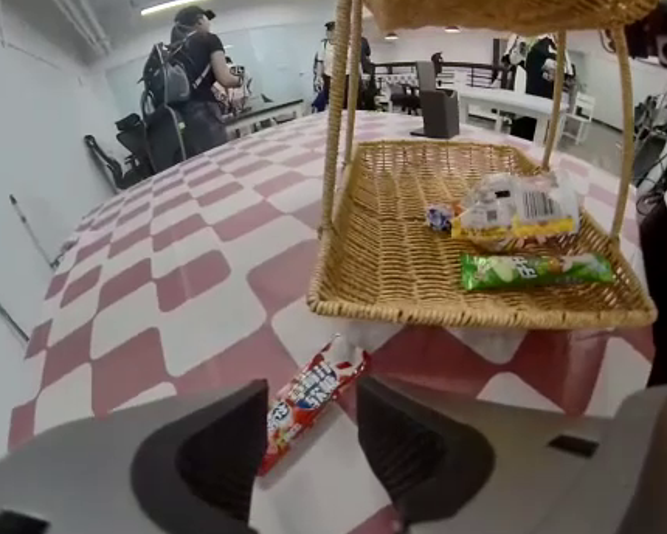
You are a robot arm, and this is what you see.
Of the red-and-white candy bar at column 324, row 376 and the point at column 318, row 332, the shallower in depth is the red-and-white candy bar at column 324, row 376.
Seen from the camera, the point at column 269, row 478 lies at a depth of 9.7 cm.
The point at column 495, row 171 appears at a camera distance of 25.3 cm.
Between the point at column 281, row 188 and the point at column 357, row 272, the one that lies farther from the camera is the point at column 281, row 188.
